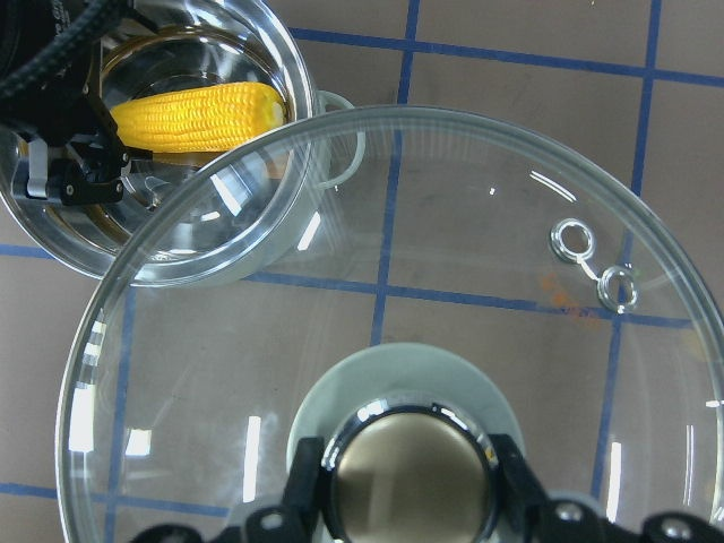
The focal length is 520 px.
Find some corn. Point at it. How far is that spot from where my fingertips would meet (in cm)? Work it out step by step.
Where the fingertips would meet: at (404, 464), depth ≈ 16.0 cm
Corn: at (209, 119), depth ≈ 41.0 cm
Forward = object depth − fingertip depth = 41.0 − 16.0 = 25.0 cm
Right of the fingertips ≈ -13.6 cm
Down from the fingertips ≈ -17.7 cm
Distance = √(forward² + right² + down²) = √(25.0² + (-13.6)² + (-17.7)²) = 33.5 cm
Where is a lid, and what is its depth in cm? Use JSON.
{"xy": [526, 306], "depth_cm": 50.4}
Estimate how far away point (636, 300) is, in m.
0.464
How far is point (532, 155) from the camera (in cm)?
19.7
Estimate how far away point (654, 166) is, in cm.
50.7
